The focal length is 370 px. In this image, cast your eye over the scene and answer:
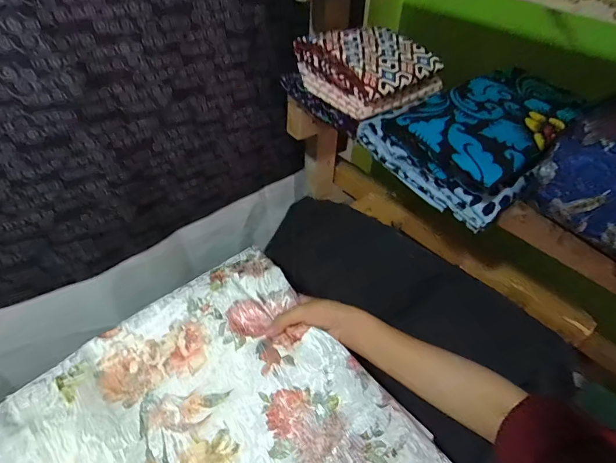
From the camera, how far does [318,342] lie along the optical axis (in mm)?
441

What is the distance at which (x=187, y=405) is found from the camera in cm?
42.9

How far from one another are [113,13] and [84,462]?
1.656 ft

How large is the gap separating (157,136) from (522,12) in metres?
0.67

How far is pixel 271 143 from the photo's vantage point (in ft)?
2.50

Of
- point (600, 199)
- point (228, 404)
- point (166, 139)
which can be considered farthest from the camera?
point (166, 139)

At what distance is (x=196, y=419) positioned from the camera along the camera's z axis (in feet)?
1.38

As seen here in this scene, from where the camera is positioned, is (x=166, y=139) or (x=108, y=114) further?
(x=166, y=139)

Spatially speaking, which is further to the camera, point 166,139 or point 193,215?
point 193,215

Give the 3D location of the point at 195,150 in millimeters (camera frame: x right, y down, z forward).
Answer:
(-198, -143, 653)

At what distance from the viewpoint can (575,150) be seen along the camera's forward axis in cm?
36.7

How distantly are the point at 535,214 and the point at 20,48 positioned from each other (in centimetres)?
61.4

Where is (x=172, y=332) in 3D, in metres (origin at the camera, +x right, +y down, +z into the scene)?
(-0.172, 0.129, 0.471)

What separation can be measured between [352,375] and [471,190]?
0.809 ft

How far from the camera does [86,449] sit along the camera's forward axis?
14.53 inches

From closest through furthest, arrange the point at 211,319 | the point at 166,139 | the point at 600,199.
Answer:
the point at 600,199
the point at 211,319
the point at 166,139

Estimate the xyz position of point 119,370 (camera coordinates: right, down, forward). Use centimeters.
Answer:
(-22.7, 16.8, 44.6)

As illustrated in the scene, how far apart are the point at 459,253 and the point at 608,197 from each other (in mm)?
332

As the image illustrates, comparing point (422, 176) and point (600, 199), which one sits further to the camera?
point (422, 176)

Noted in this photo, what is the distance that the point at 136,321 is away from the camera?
47.8 cm

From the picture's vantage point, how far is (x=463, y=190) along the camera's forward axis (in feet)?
1.37

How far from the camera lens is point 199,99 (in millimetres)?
603

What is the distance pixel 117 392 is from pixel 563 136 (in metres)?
0.56
